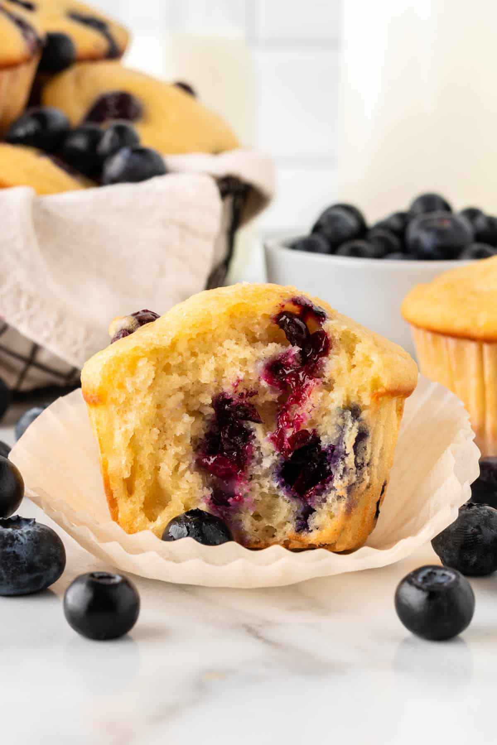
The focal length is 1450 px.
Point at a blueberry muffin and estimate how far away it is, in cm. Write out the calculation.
Position in the image: (248, 418)
Opposite edges: (84, 397), (397, 433)
Size in the image = √((397 - 84)² + (433 - 397)²) = 315 px
True size ≈ 7.0 cm
Depth = focal length × true size / size in the image = 1450 × 7.0 / 315 = 32.2 cm
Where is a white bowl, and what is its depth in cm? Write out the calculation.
Position in the image: (354, 284)
Opposite edges: (266, 260), (469, 262)
Size in the image = √((469 - 266)² + (262 - 260)²) = 203 px
True size ≈ 6.5 cm
Depth = focal length × true size / size in the image = 1450 × 6.5 / 203 = 46.4 cm
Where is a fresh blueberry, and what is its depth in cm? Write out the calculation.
Position in the image: (434, 603)
Opposite edges: (396, 592), (473, 612)
Size in the image = √((473 - 396)² + (612 - 592)²) = 80 px
True size ≈ 1.6 cm
Depth = focal length × true size / size in the image = 1450 × 1.6 / 80 = 29.0 cm
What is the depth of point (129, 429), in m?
0.323
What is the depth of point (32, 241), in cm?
42.2
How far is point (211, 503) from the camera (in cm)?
32.7
